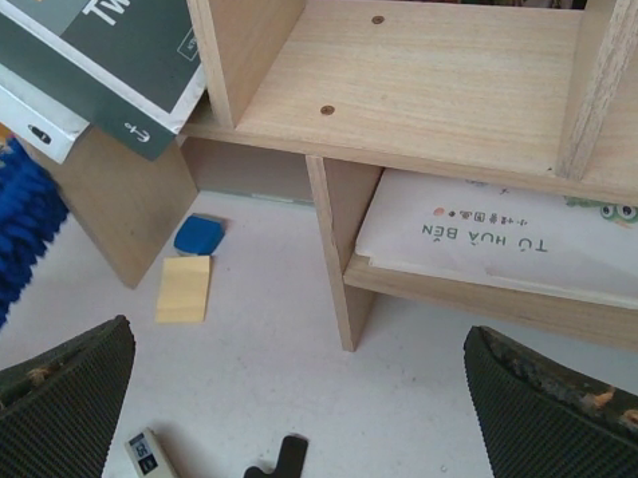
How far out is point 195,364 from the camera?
1.625 ft

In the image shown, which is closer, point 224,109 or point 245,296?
point 224,109

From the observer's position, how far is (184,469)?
0.432 metres

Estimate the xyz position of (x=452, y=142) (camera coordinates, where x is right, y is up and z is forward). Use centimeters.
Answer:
(6.9, 4.9, 27.9)

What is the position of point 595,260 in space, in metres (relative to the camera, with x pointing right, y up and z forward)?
(0.180, -0.014, 0.349)

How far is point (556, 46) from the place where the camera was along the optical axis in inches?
12.51

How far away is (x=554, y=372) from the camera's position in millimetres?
105

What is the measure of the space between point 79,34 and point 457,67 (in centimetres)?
20.5

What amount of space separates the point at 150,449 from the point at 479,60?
14.39 inches

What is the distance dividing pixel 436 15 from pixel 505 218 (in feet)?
0.475

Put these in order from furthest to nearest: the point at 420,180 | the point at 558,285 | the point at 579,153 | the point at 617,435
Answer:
the point at 420,180
the point at 558,285
the point at 579,153
the point at 617,435

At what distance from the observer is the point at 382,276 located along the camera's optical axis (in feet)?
1.262

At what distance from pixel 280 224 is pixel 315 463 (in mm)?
266

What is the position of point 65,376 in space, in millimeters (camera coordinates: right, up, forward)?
(-52, -28, 104)

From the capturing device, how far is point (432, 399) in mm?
446

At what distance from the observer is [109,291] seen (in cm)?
56.5

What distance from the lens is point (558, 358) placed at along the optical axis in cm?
45.6

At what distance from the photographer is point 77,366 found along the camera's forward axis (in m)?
0.110

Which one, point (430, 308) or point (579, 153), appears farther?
point (430, 308)

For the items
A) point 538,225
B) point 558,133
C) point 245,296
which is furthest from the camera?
point 245,296

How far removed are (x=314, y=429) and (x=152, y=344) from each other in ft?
0.612

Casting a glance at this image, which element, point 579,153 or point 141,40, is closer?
point 579,153

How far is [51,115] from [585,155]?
0.262 meters
